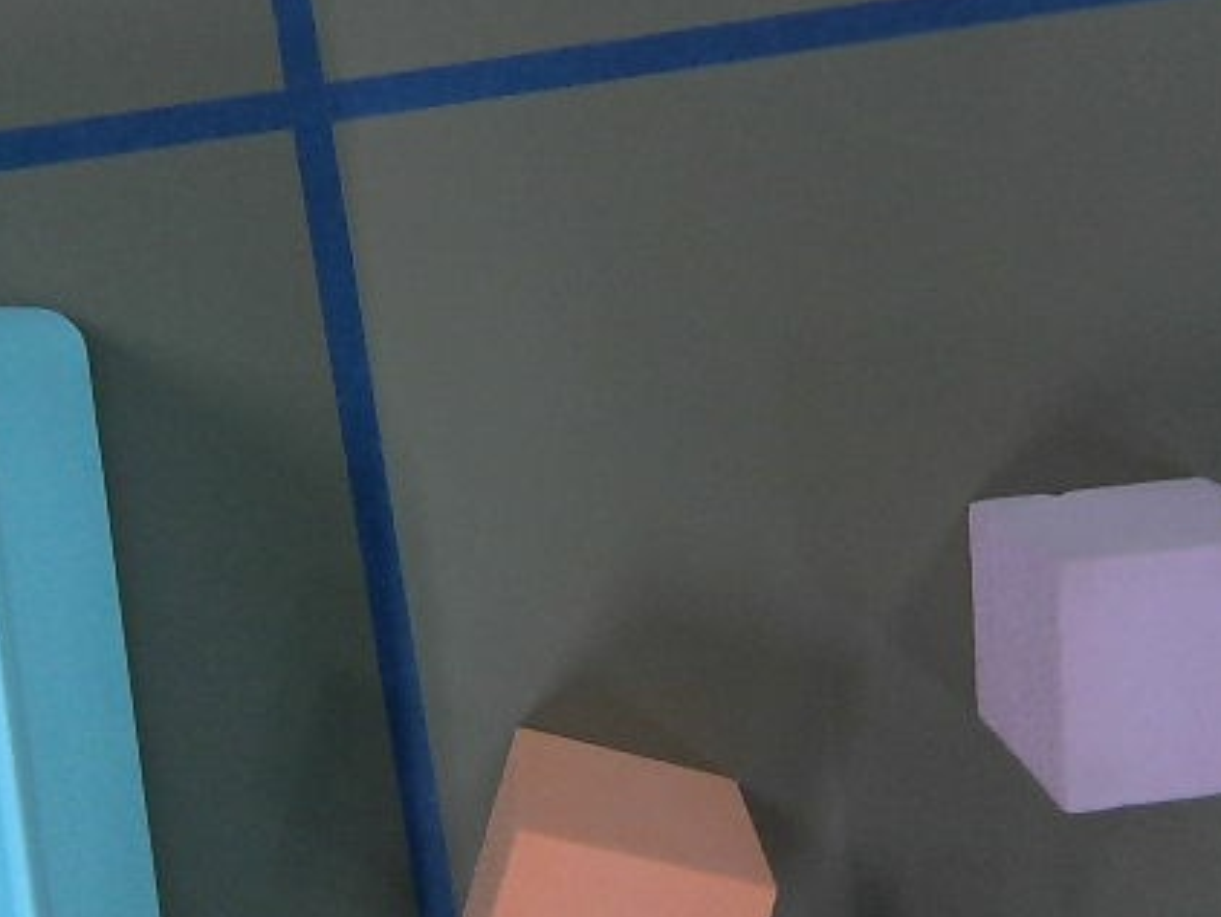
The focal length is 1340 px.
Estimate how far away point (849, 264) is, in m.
0.355
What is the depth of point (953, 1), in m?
0.349
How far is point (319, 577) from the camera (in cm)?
35.8
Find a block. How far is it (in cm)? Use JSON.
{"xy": [1150, 614], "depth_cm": 30.5}
